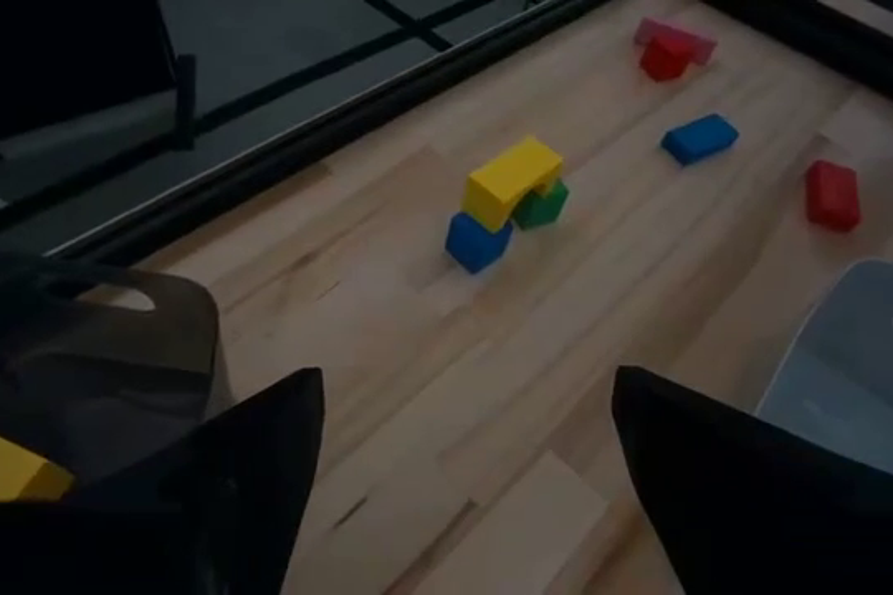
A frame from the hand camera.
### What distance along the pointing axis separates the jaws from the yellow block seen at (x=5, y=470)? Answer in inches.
The yellow block seen at (x=5, y=470) is 3.5 in ahead.

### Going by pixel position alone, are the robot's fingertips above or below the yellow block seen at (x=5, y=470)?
In the picture, the robot's fingertips are above the yellow block seen at (x=5, y=470).

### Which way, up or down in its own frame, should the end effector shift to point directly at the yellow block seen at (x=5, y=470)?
To aim directly at the yellow block seen at (x=5, y=470), the end effector must shift, in its own frame, down.

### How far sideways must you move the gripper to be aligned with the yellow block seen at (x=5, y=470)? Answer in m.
That's 0.186 m to the left.

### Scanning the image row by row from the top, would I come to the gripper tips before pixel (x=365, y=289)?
No.

